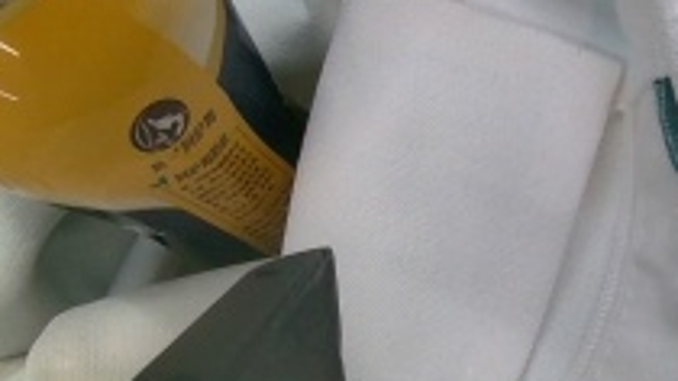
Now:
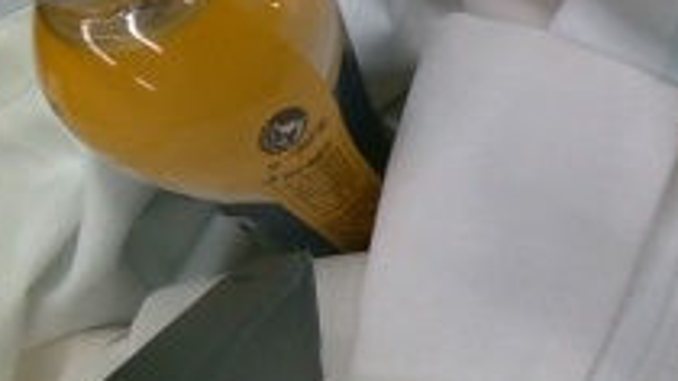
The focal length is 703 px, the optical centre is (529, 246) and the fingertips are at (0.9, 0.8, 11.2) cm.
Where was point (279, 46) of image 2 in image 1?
[138, 30]
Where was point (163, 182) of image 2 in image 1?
[36, 193]
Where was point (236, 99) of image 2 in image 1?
[99, 94]
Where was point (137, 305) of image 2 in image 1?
[40, 330]
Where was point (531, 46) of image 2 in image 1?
[440, 19]
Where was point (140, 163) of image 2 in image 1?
[4, 173]
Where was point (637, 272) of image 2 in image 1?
[569, 258]
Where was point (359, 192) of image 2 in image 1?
[277, 190]
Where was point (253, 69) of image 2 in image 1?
[112, 58]
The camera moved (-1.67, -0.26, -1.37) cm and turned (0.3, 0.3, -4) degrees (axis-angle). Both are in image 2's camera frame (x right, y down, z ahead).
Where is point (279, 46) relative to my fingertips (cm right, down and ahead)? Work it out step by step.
Match in image 1: (138, 30)
Lens distortion: small
Without the rotation = (138, 30) rotated by (-0.3, -0.3, 4) degrees = (150, 7)
Parallax in x = 150 - 279 = -129 px
Pixels from centre = 150 - 529 = -379 px
Depth = (focal length * move right - pixels from centre * move ahead) / parallax = (703 * (-1.67) - (-379) * (-1.37)) / (-129) = (-1174.01 - 519.23) / (-129) = -1693.24 / (-129) = 13.1 cm
Right of the camera = (x - centre x) * depth / focal length = (279 - 529) * 13.1 / 703 = -4.7 cm
Down from the camera = (y - centre y) * depth / focal length = (46 - 246) * 13.1 / 703 = -3.7 cm
From the fingertips = (right, down, depth) - fingertips = (-4.7, -3.7, 13.1) - (0.9, 0.8, 11.2) = (-5.6, -4.5, 1.9) cm
Would the fingertips close on that exact spot? no
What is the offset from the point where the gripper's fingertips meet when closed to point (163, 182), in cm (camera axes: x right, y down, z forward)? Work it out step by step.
Match in image 1: (36, 193)
Lens distortion: small
Without the rotation = (36, 193) rotated by (-0.3, -0.3, 4) degrees = (36, 162)
Parallax in x = 36 - 163 = -127 px
Pixels from centre = 36 - 529 = -493 px
Depth = (focal length * move right - pixels from centre * move ahead) / parallax = (703 * (-1.67) - (-493) * (-1.37)) / (-127) = (-1174.01 - 675.41) / (-127) = -1849.42 / (-127) = 14.6 cm
Right of the camera = (x - centre x) * depth / focal length = (163 - 529) * 14.6 / 703 = -7.6 cm
Down from the camera = (y - centre y) * depth / focal length = (182 - 246) * 14.6 / 703 = -1.3 cm
From the fingertips = (right, down, depth) - fingertips = (-7.6, -1.3, 14.6) - (0.9, 0.8, 11.2) = (-8.5, -2.1, 3.4) cm
Would the fingertips close on that exact spot? no
